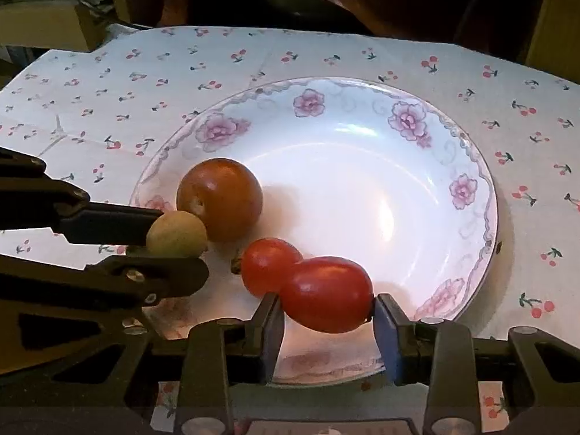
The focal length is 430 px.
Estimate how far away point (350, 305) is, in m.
0.137
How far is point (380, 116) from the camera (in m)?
0.252
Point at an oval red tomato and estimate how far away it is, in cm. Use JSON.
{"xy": [327, 294], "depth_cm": 13.7}
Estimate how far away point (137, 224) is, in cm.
18.1
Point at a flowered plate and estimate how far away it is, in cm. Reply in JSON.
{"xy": [467, 163], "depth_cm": 21.3}
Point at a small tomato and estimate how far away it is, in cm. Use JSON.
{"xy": [270, 265], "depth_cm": 18.4}
